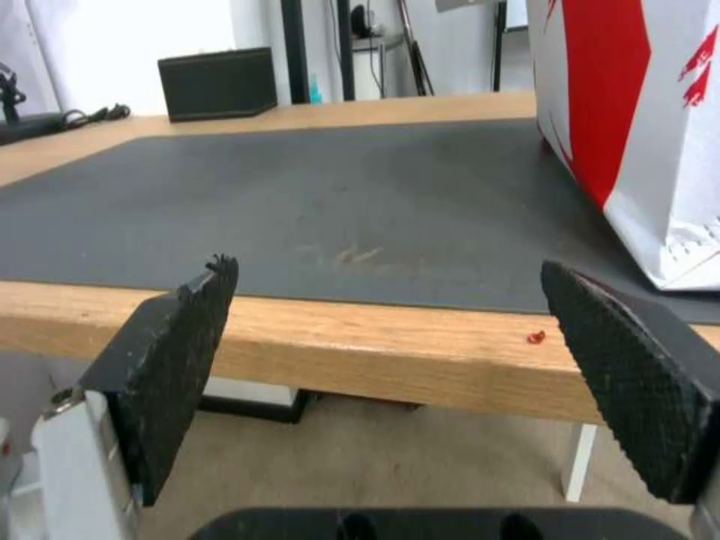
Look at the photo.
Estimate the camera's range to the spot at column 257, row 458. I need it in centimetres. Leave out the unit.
114.0
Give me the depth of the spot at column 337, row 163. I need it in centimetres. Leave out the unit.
43.1
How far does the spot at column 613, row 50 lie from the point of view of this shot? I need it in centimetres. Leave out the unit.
19.4
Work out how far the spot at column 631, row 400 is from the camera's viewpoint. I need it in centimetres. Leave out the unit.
8.6
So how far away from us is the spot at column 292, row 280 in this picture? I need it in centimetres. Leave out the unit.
24.1
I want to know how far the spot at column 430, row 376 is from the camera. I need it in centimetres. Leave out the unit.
18.9
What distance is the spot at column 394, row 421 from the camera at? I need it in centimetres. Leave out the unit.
118.8
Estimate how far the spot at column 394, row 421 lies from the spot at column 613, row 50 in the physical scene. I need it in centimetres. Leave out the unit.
109.9
